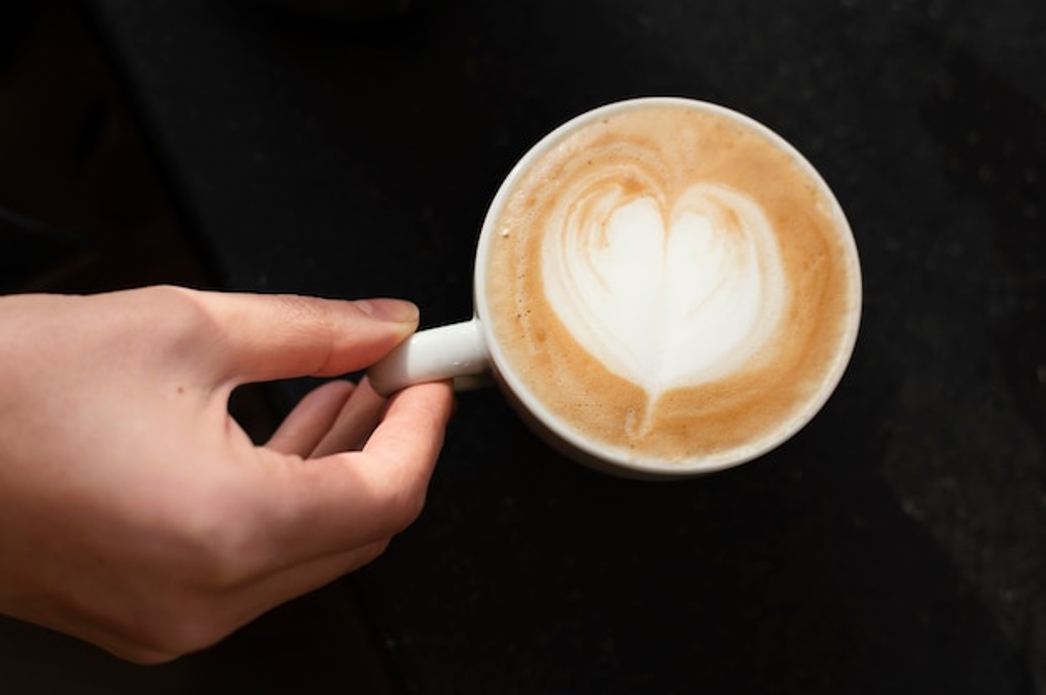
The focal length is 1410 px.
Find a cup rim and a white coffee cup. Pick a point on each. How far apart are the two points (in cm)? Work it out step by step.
Cup rim: at (620, 455), depth ≈ 33.6 cm
White coffee cup: at (699, 194), depth ≈ 35.1 cm
Offset in the image plane ≈ 6.7 cm
Depth offset = 35.1 − 33.6 = 1.5 cm
Total distance = √(offset in the image plane² + depth offset²) = √(6.7² + 1.5²) = 6.9 cm
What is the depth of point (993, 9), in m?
0.41
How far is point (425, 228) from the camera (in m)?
0.40
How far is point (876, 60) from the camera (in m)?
0.41
